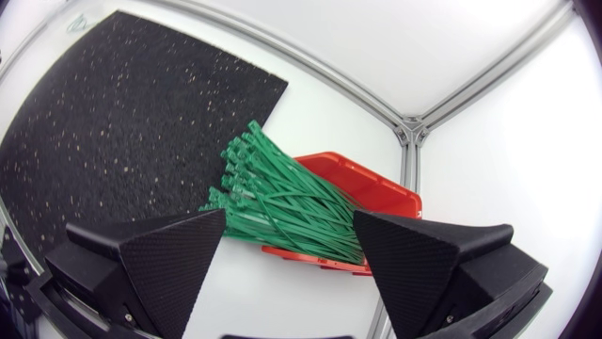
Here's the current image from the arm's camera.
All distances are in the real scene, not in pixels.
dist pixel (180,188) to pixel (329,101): 38 cm
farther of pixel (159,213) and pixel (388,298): pixel (159,213)
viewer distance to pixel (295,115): 44 cm
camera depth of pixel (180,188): 29 cm
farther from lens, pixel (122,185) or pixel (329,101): pixel (329,101)
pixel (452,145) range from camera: 40 cm
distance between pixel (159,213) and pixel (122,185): 8 cm
